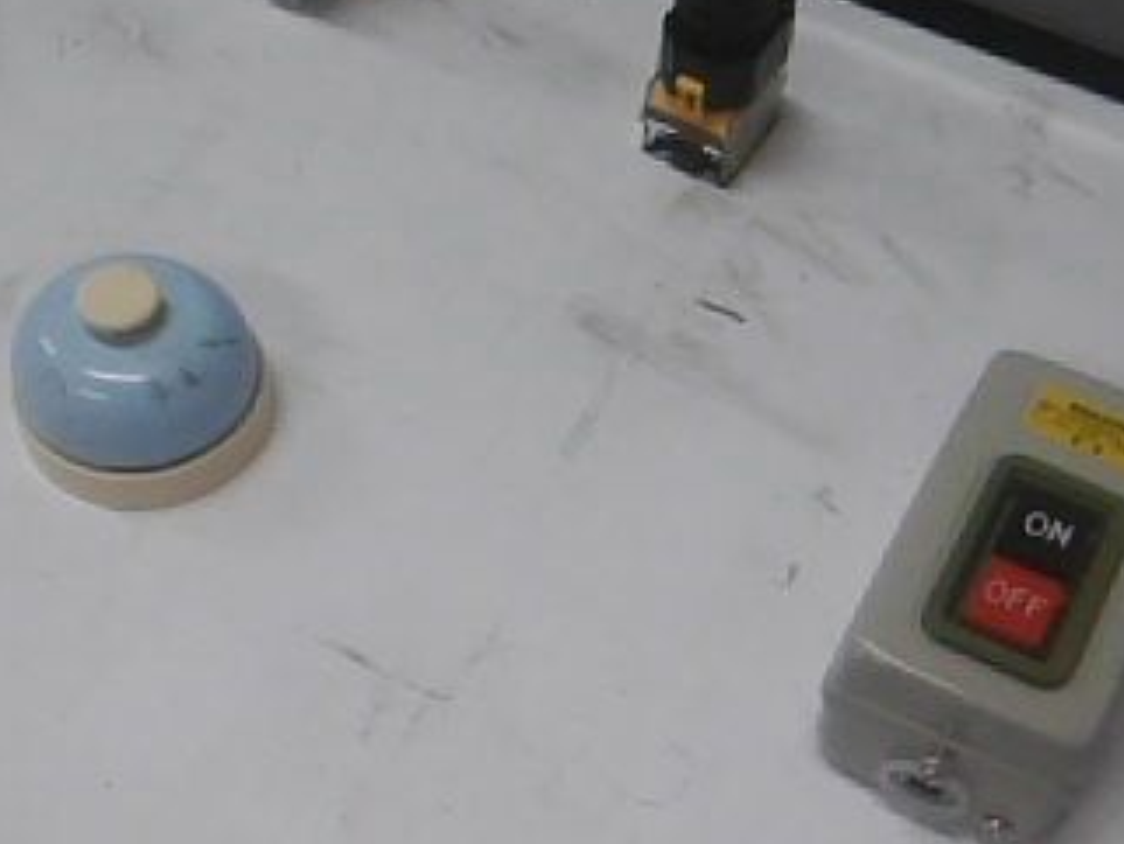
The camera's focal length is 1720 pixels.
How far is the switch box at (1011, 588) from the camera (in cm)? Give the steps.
Physical size: about 10.6 cm
Opposite edges: (920, 817), (1095, 381)
Apparent size = sqrt((1095 - 920)^2 + (817 - 381)^2) = 470 px
Depth = focal length * physical size / apparent size = 1720 * 10.6 / 470 = 38.8 cm
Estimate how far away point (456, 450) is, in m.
0.44
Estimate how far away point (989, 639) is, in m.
0.35
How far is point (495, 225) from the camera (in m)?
0.48
